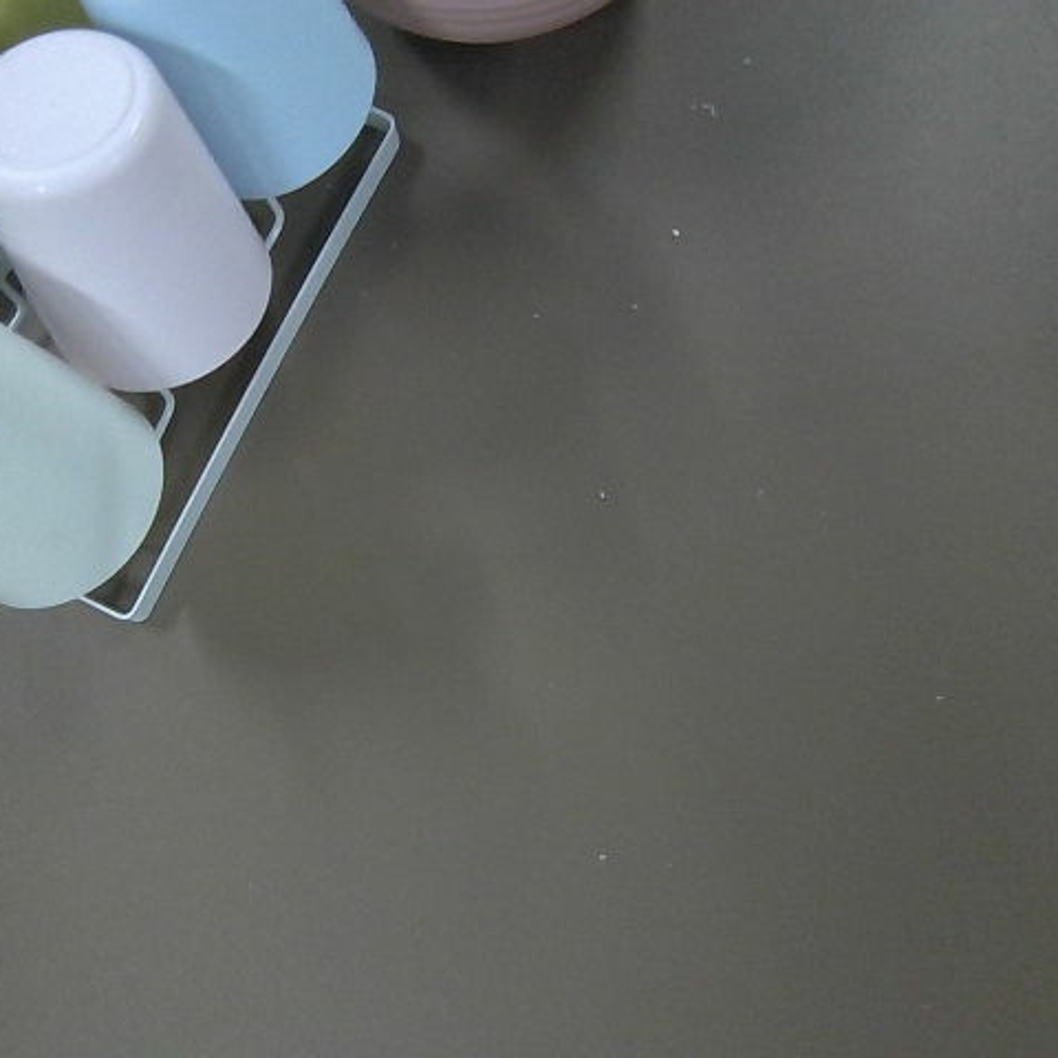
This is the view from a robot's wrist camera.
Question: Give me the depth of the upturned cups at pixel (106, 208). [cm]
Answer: 27.1

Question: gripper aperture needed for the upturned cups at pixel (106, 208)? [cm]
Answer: 6.4

